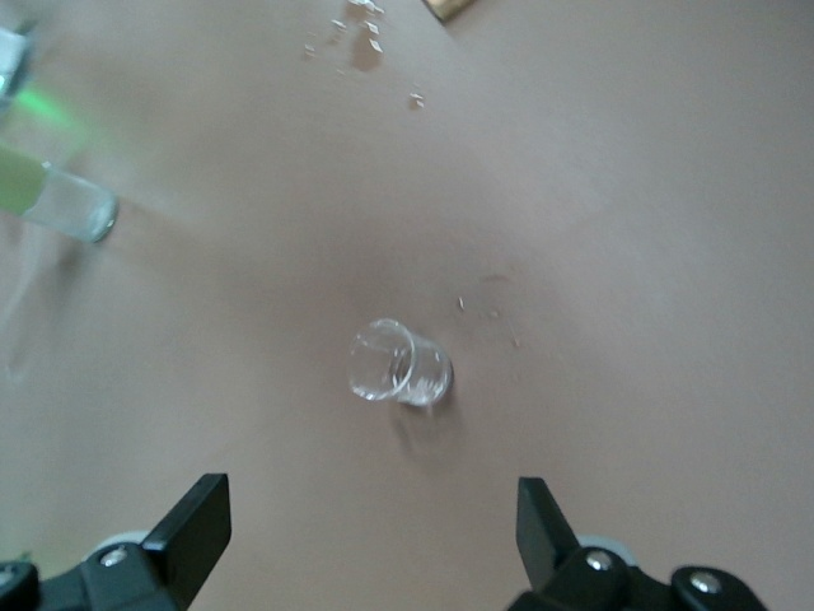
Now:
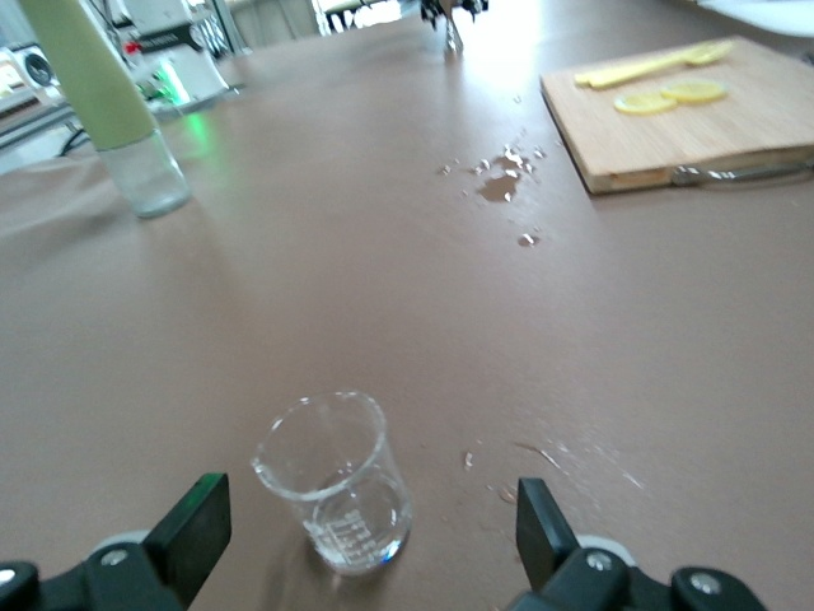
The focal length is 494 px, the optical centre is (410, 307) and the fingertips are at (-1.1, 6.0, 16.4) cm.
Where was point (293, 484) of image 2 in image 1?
[379, 383]
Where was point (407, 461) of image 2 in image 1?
[426, 325]
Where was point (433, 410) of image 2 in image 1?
[424, 284]
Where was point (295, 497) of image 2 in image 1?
[390, 395]
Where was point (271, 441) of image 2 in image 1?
[355, 371]
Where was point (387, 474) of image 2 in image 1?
[421, 344]
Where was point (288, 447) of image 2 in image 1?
[363, 367]
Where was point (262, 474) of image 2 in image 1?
[364, 393]
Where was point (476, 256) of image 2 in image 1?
[385, 139]
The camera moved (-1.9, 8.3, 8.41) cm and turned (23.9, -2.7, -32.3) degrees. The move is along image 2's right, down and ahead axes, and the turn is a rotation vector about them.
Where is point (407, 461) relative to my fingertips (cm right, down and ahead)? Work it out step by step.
Match in image 1: (426, 325)
Lens distortion: small
Without the rotation = (426, 325) rotated by (-23.9, 2.7, 32.3) degrees = (376, 550)
Shift in y = 550 − 461 = 89 px
Pixels from centre = 550 − 307 = 243 px
Depth = (focal length × move down − pixels from centre × move ahead) ÷ shift = (494 × 8.3 − 243 × 8.41) ÷ 89 = (4100.2 − 2043.63) ÷ 89 = 2056.57 ÷ 89 = 23.1 cm
Right of the camera = (x − centre x) × depth ÷ focal length = (407 − 410) × 23.1 ÷ 494 = -0.1 cm
Down from the camera = (y − centre y) × depth ÷ focal length = (461 − 307) × 23.1 ÷ 494 = 7.2 cm
From the fingertips = (right, down, depth) − fingertips = (-0.1, 7.2, 23.1) − (-1.1, 6.0, 16.4) = (1.0, 1.2, 6.7) cm
Is that point where the fingertips would close? no
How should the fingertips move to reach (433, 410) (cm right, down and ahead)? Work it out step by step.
Match in image 1: (424, 284)
Lens distortion: small
Without the rotation = (424, 284) rotated by (-23.9, 2.7, 32.3) degrees = (399, 507)
Shift in y = 507 − 410 = 97 px
Pixels from centre = 507 − 307 = 200 px
Depth = (focal length × move down − pixels from centre × move ahead) ÷ shift = (494 × 8.3 − 200 × 8.41) ÷ 97 = (4100.2 − 1682) ÷ 97 = 2418.2 ÷ 97 = 24.9 cm
Right of the camera = (x − centre x) × depth ÷ focal length = (433 − 410) × 24.9 ÷ 494 = 1.2 cm
Down from the camera = (y − centre y) × depth ÷ focal length = (410 − 307) × 24.9 ÷ 494 = 5.2 cm
From the fingertips = (right, down, depth) − fingertips = (1.2, 5.2, 24.9) − (-1.1, 6.0, 16.4) = (2.3, -0.8, 8.5) cm
Is that point where the fingertips would close? no
